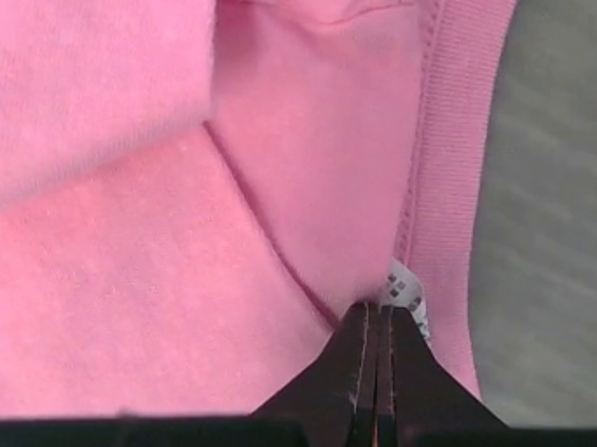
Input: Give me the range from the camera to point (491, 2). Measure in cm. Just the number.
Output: 13.1
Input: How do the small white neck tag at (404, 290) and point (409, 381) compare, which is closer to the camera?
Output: point (409, 381)
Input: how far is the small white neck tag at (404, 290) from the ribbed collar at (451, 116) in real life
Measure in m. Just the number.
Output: 0.038
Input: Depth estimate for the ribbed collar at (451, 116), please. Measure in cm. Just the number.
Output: 13.8
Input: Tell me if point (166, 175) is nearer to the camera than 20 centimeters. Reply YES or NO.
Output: YES
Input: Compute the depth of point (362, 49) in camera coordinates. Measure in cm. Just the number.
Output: 13.4
